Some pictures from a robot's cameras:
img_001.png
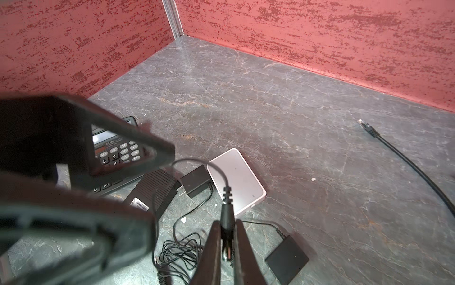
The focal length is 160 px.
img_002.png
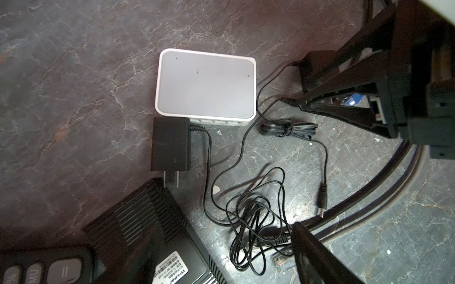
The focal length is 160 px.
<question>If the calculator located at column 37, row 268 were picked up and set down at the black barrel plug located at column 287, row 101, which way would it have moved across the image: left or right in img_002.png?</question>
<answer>right</answer>
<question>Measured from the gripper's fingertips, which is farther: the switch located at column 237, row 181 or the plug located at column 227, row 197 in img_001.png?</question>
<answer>switch</answer>
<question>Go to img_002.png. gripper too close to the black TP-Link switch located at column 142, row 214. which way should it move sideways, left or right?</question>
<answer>right</answer>
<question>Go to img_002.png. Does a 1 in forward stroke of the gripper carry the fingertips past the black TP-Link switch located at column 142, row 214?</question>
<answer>no</answer>
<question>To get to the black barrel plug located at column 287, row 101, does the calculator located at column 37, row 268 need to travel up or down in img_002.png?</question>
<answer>up</answer>
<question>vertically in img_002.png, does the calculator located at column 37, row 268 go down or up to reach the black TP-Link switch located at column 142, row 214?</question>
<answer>up</answer>
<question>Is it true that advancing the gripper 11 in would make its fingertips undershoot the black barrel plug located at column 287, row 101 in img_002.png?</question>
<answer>no</answer>
